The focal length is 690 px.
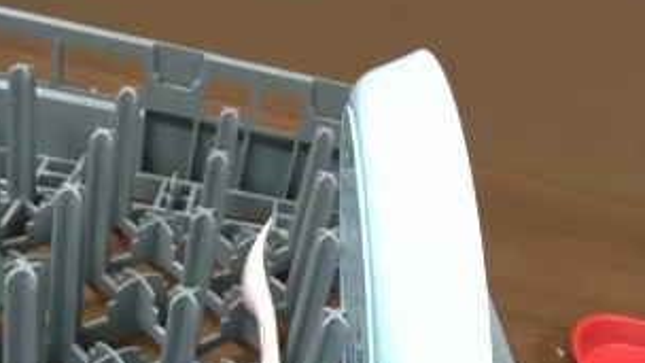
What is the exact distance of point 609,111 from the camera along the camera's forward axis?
1.909 ft

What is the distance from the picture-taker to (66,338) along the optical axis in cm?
30.6

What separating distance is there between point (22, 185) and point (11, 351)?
167 mm

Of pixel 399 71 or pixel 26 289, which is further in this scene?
pixel 26 289

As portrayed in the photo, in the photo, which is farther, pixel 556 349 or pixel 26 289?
pixel 556 349

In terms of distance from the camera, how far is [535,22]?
55.1 cm

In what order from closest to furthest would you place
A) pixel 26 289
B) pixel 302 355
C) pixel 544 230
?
pixel 26 289 < pixel 302 355 < pixel 544 230

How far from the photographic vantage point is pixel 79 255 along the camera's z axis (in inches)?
11.58

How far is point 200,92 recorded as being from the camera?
16.61 inches

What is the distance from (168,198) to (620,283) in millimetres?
326

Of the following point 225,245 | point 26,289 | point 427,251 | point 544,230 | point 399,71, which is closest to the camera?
point 427,251

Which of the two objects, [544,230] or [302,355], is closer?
[302,355]

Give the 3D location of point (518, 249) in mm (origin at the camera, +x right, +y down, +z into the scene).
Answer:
(147, 51, 501)

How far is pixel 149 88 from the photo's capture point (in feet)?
1.38

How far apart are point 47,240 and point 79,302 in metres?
0.08

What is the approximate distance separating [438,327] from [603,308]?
37.6 cm

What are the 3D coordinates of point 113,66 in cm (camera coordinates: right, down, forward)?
(-12.2, -6.7, 42.5)

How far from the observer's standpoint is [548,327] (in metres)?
0.42

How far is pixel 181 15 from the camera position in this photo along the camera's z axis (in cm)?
57.2

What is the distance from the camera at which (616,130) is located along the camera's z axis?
0.59 meters

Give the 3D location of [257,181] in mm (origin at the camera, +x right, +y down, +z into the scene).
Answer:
(-40, 0, 452)

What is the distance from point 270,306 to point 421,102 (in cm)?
17.9

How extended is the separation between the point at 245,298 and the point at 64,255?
7.7 cm
